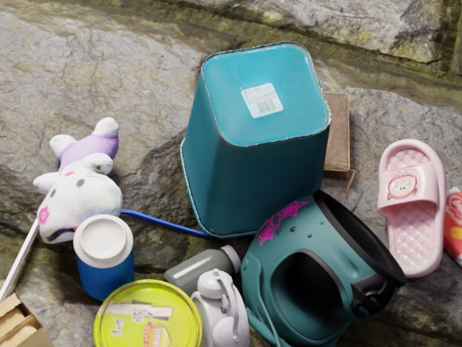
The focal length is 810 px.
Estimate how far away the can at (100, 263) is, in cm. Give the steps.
Edges: (103, 214), (103, 300)
Physical size parallel to the image plane ≈ 12.1 cm
Size in pixels = 300 − 214 = 86 px
Distance = focal length × physical size / size in pixels = 810 × 12.1 / 86 = 114.0 cm
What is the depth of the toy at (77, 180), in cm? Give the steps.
Edges: (112, 118), (45, 242)
Physical size parallel to the image plane ≈ 20.7 cm
Size in pixels = √((112 − 45)² + (242 − 118)²) = 141 px
Distance = focal length × physical size / size in pixels = 810 × 20.7 / 141 = 118.9 cm
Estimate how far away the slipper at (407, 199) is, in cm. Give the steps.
Edges: (411, 139), (411, 277)
Physical size parallel to the image plane ≈ 21.0 cm
Size in pixels = 277 − 139 = 138 px
Distance = focal length × physical size / size in pixels = 810 × 21.0 / 138 = 123.3 cm
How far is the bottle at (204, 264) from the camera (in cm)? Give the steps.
Edges: (168, 282), (235, 251)
Physical size parallel to the image plane ≈ 10.8 cm
Size in pixels = √((235 − 168)² + (282 − 251)²) = 74 px
Distance = focal length × physical size / size in pixels = 810 × 10.8 / 74 = 118.2 cm
